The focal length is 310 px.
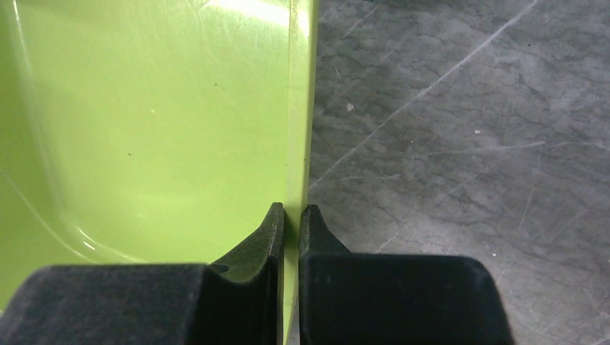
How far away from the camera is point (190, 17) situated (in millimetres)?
205

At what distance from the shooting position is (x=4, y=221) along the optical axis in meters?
0.252

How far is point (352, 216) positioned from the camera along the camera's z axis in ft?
0.848

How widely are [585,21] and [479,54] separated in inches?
2.77

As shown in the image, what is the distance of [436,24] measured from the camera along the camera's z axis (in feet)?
0.769

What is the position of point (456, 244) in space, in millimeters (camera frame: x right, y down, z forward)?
(115, 58, 245)

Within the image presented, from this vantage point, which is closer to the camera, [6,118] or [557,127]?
[557,127]

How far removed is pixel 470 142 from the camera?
23.7 cm

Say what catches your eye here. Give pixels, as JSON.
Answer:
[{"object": "thin green wall", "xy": [298, 108]}]

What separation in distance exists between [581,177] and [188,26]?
297mm

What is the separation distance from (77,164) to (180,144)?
0.109 m

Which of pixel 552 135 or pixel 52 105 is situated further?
pixel 52 105

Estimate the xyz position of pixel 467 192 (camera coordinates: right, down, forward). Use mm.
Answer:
(121, 16, 240)

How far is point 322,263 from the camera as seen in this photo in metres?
0.035

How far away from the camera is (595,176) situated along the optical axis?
0.733 feet

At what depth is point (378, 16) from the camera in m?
0.241

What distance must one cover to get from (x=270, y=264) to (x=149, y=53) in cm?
20.6
